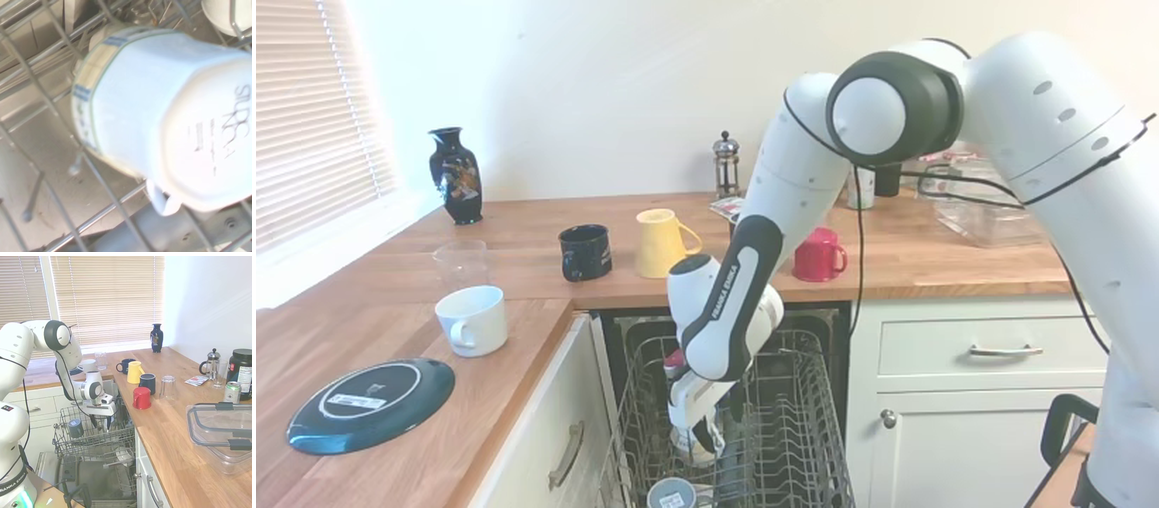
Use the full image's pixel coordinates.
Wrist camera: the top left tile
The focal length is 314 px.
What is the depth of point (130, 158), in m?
0.135
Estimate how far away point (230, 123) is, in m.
0.122
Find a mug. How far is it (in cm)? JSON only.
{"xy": [168, 115], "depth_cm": 11.1}
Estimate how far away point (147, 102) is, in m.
0.118
